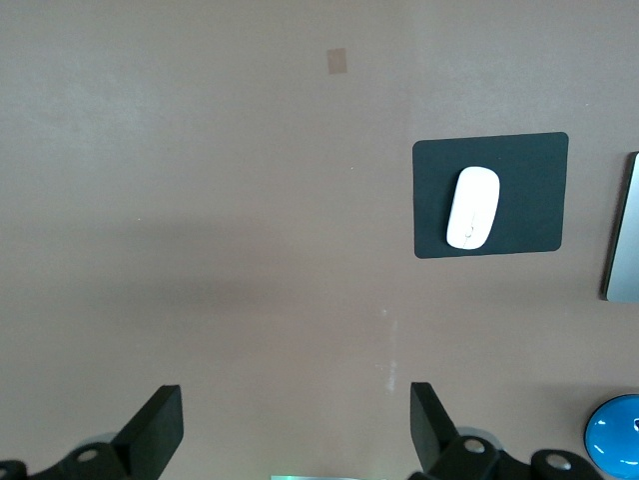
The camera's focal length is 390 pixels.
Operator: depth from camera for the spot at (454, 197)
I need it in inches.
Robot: About 20.4 in.
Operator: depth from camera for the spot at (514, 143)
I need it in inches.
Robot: About 20.3 in.
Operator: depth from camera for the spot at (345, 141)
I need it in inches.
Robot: About 20.5 in.
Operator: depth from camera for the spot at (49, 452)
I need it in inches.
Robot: About 25.1 in.
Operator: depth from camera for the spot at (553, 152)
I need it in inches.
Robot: About 20.4 in.
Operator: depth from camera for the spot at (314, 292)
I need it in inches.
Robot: About 22.3 in.
